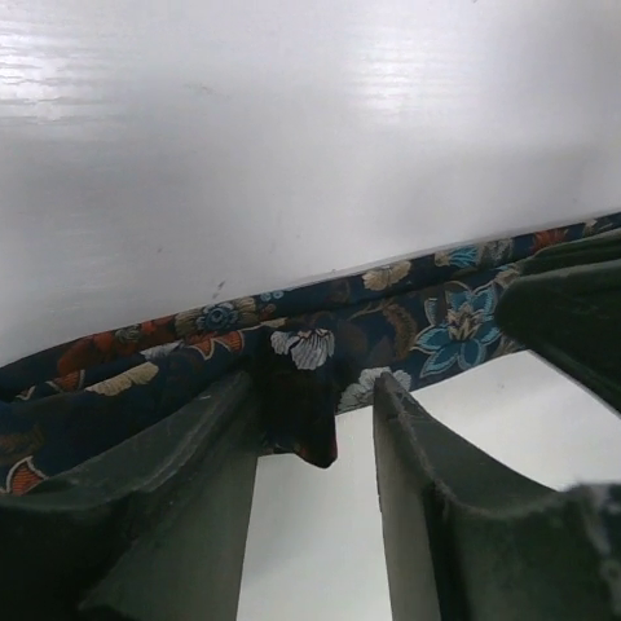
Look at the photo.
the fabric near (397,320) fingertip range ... 3.6 cm
